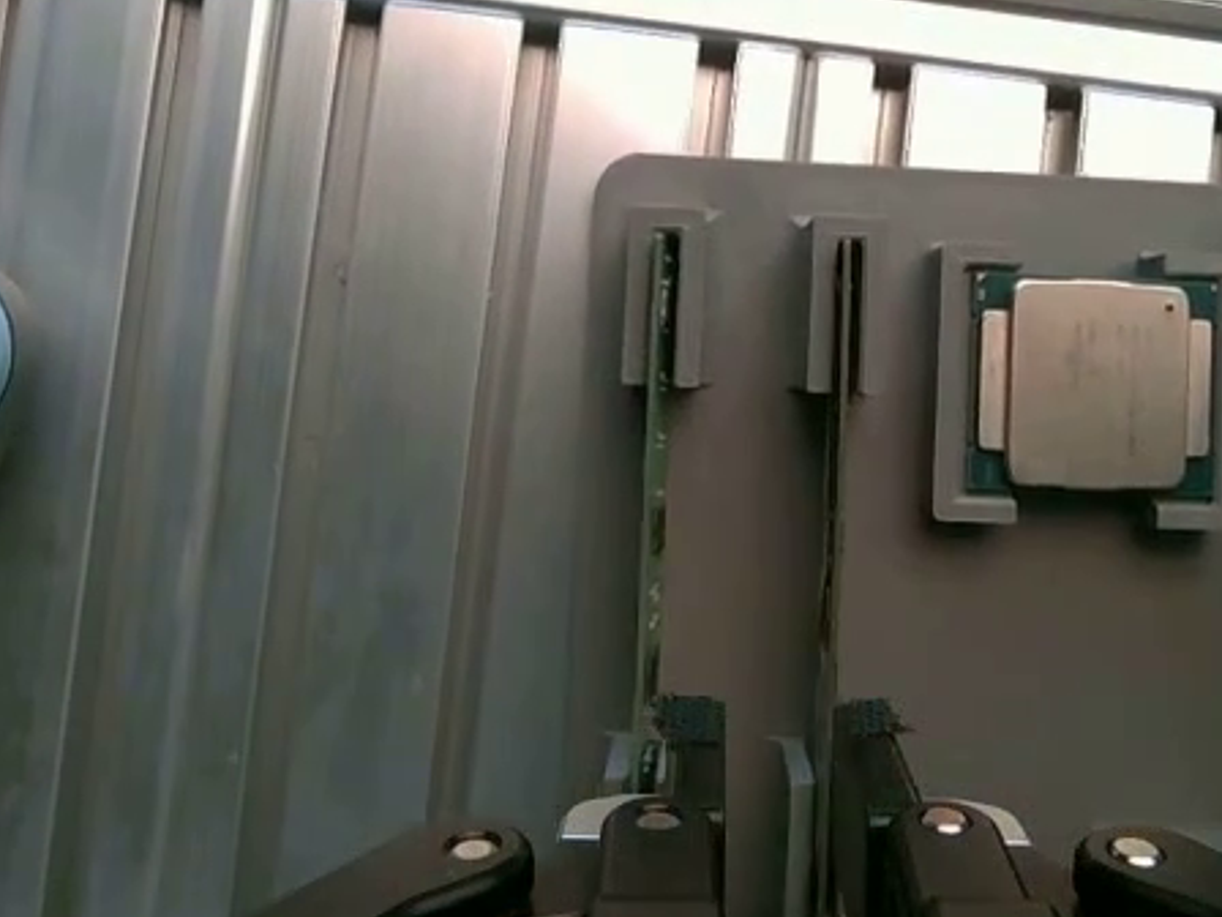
**Am I right that the square silver processor is wider than 0.057 m? Answer yes or no.**
no

